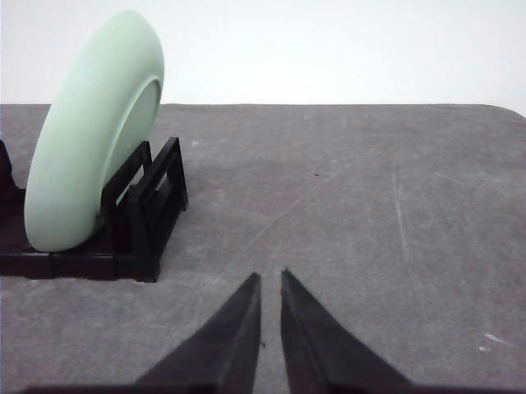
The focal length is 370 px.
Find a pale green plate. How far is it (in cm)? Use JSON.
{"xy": [103, 112], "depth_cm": 22.5}
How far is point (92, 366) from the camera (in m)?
0.236
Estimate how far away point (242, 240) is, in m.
0.347
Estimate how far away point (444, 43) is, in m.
0.644
